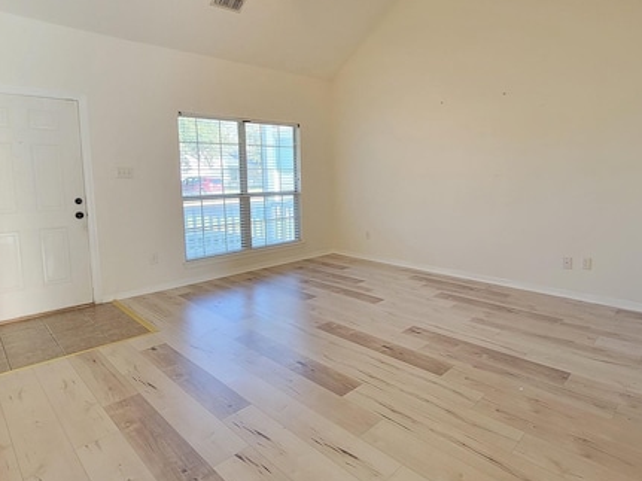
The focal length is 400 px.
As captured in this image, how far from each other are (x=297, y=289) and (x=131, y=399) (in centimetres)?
218

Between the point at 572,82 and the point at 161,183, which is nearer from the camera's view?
the point at 572,82

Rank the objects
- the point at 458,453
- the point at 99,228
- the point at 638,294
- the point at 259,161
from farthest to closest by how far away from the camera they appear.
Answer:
the point at 259,161, the point at 99,228, the point at 638,294, the point at 458,453

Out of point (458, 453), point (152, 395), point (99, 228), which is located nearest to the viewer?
point (458, 453)

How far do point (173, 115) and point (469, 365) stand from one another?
3901 mm

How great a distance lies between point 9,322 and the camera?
3.87 meters

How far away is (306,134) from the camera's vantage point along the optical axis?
18.6 ft

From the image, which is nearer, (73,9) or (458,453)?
(458,453)

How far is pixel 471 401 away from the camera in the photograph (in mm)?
2282

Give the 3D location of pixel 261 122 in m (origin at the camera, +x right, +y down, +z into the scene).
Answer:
(-0.76, -1.59, 5.21)

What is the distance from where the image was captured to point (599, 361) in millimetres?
2622

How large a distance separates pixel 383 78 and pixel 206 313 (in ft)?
11.9

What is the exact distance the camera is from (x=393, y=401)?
2.33 m

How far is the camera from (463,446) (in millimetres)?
1950

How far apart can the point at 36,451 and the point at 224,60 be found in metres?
4.11

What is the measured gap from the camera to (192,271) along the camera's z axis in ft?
16.2

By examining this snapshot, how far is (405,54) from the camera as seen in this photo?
4.77m

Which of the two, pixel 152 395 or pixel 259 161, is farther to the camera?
pixel 259 161

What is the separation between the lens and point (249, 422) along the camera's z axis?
2242 mm

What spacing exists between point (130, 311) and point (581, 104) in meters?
4.71

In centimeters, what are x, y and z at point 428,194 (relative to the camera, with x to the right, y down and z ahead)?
(138, -60, 485)

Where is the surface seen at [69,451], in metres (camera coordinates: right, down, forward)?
(-1.18, 0.99, 2.12)

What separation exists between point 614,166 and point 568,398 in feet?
7.59
